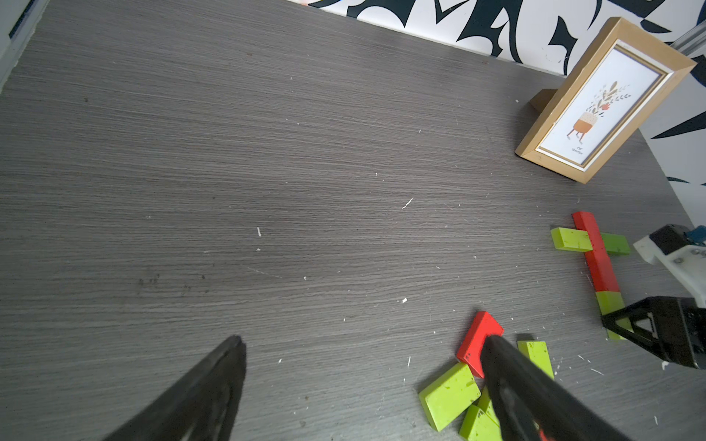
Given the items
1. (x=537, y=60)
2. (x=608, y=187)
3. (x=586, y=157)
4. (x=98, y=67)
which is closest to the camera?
(x=98, y=67)

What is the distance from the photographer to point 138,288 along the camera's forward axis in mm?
218

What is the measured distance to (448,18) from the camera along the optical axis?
1.626 feet

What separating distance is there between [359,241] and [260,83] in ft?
0.81

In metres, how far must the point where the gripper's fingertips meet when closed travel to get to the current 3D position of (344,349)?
0.17

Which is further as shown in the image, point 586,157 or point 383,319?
point 586,157

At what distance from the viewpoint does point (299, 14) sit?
0.42 m

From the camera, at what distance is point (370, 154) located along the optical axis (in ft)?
1.14

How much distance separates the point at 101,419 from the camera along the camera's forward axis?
0.18 m

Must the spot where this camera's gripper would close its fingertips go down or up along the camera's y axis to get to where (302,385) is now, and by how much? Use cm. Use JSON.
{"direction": "down", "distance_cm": 9.9}

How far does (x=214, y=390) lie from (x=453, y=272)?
11.34 inches

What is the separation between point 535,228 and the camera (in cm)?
38.2

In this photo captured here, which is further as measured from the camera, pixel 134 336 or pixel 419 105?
pixel 419 105

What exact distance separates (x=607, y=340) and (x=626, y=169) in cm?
38.1

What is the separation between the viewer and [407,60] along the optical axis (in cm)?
44.9

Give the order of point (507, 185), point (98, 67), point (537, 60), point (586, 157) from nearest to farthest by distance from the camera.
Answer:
point (98, 67), point (507, 185), point (586, 157), point (537, 60)

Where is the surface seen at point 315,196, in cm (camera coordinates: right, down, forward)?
(-5.3, -1.7, 29.9)

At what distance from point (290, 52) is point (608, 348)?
0.61 m

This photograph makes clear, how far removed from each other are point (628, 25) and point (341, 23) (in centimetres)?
41.3

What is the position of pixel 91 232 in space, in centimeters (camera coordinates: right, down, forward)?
(-24.4, 1.7, 22.3)

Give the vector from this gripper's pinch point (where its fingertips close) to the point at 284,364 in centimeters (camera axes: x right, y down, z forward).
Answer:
(-7.0, 8.2, 13.3)

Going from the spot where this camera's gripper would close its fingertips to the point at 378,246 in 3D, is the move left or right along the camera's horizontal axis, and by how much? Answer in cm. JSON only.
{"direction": "right", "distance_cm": 2.2}

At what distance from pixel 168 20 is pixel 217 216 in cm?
28.4

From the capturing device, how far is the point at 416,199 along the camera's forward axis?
0.34 m

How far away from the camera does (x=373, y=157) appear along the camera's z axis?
34.5cm

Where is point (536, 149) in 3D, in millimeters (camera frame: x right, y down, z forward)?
(298, -99, 416)

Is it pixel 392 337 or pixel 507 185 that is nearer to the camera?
pixel 392 337
